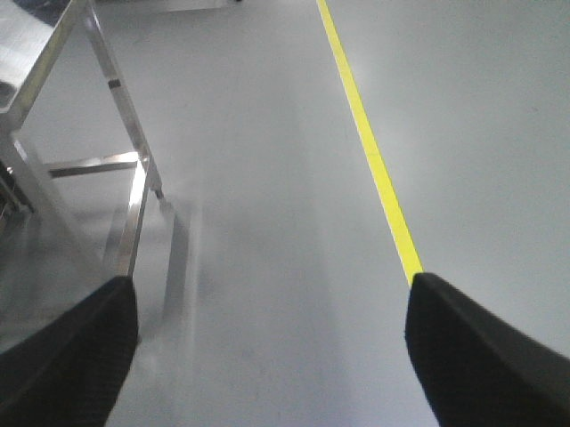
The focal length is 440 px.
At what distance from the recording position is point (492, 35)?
224.7cm

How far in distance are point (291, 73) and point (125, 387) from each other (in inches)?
60.79

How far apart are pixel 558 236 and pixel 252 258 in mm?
943

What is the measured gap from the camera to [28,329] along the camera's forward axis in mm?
1277

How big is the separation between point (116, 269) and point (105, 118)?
3.377 ft

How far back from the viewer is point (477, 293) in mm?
1238

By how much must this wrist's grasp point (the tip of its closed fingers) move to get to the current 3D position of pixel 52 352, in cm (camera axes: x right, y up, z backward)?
(-4.0, 0.2, 4.1)

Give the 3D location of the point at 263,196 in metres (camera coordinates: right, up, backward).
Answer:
(-0.039, -0.010, -1.569)

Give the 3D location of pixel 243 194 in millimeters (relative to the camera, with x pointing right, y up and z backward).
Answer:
(-111, -3, -1584)

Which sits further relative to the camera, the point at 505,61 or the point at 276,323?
the point at 505,61

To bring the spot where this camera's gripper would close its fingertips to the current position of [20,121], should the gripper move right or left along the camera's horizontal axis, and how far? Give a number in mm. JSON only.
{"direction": "left", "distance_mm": 420}

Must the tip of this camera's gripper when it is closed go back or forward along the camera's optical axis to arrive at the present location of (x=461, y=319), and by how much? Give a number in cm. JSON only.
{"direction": "back", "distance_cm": 2.7}

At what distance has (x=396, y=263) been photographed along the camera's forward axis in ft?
4.353

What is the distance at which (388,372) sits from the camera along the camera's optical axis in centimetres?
110.5

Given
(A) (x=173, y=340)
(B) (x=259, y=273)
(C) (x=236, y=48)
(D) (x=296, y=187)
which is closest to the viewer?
(A) (x=173, y=340)

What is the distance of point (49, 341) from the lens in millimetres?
84

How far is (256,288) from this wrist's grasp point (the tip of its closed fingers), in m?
1.209

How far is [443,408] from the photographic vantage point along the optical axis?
0.102 meters

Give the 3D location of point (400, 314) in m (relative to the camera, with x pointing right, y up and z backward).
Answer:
(0.346, -0.333, -1.212)

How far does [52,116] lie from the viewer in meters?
2.011

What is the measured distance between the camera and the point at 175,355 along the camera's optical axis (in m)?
1.178

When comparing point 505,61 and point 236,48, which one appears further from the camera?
point 236,48

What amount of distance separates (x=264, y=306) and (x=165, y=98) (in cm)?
120.8

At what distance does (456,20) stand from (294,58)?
922 mm

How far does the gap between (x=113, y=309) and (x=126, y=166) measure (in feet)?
4.749

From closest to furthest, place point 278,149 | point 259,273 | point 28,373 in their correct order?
point 28,373, point 259,273, point 278,149

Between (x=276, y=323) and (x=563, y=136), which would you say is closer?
(x=276, y=323)
